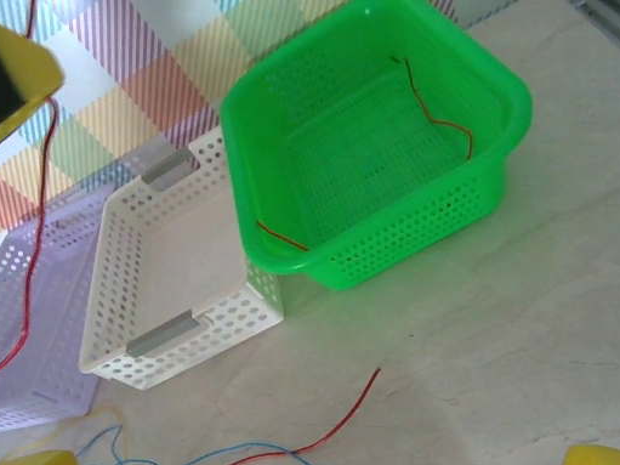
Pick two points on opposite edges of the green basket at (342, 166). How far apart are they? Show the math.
True span: about 26.6 cm
Edge pixels: (237, 205), (500, 64)
Span in pixels = sqrt((500 - 237)^2 + (205 - 64)^2) = 298 px
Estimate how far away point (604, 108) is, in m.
0.441
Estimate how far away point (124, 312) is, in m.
0.577
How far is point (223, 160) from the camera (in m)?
0.642
